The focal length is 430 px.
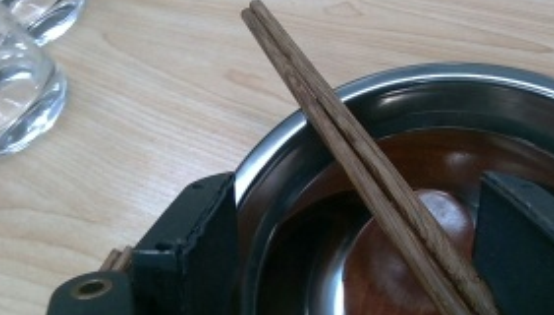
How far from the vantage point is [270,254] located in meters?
0.13

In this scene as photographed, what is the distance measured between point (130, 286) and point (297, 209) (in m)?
0.08

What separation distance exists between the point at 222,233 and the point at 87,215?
0.13 m

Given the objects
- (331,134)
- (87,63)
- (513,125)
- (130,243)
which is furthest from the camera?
(87,63)

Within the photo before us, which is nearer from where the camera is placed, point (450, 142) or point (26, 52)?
point (450, 142)

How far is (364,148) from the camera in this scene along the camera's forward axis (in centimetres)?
9.7

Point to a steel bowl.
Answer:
(535, 136)

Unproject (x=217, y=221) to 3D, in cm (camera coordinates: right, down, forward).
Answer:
(-1.1, 1.2, 8.3)

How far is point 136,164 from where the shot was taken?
0.20 meters

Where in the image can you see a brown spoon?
(397, 302)

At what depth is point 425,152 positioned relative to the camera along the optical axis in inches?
5.50

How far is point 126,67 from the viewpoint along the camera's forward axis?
0.792 ft

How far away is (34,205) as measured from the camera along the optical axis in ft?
0.68

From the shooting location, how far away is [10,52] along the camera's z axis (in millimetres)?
220

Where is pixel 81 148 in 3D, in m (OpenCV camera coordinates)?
(-0.095, -0.004, 0.219)

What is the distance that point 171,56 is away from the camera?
0.779 ft

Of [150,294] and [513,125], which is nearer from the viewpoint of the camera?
[150,294]

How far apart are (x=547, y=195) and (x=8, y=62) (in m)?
0.24

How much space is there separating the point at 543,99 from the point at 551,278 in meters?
0.07
